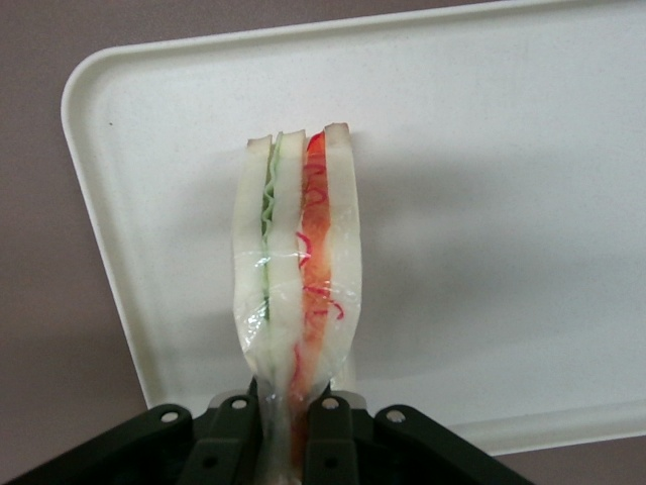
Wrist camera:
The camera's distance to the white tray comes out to 21 cm.
